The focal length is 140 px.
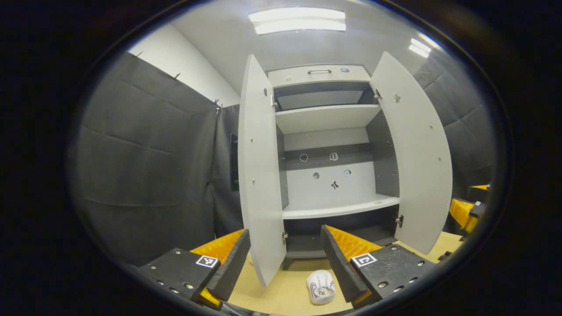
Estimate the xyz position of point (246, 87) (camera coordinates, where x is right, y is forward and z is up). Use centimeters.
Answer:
(-9.2, 31.6, 21.3)

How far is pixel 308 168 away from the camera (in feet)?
2.388

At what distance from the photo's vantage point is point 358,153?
686 millimetres

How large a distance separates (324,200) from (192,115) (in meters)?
1.271

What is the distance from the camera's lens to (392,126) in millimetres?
402

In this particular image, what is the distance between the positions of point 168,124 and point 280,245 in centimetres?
113.4

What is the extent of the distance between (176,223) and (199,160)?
0.565m

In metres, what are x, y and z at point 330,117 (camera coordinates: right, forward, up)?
(0.221, 0.588, 0.216)

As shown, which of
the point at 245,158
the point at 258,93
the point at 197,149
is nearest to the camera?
the point at 245,158

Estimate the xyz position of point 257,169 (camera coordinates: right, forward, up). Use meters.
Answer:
(-0.059, 0.343, -0.027)

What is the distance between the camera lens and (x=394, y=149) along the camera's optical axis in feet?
1.376

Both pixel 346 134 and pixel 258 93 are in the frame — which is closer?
pixel 258 93

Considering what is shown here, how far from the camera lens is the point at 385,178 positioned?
20.11 inches

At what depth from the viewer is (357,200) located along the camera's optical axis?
64.0 centimetres

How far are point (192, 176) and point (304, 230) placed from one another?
0.827 meters

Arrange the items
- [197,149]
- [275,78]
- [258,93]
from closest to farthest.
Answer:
[258,93], [275,78], [197,149]

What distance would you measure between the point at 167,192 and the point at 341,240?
101.2cm

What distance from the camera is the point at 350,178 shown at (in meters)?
0.673

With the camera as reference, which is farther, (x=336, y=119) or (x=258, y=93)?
(x=336, y=119)

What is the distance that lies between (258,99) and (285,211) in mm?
480

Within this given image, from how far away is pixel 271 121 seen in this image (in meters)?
0.486

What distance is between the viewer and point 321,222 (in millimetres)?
636

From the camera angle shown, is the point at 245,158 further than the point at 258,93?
No
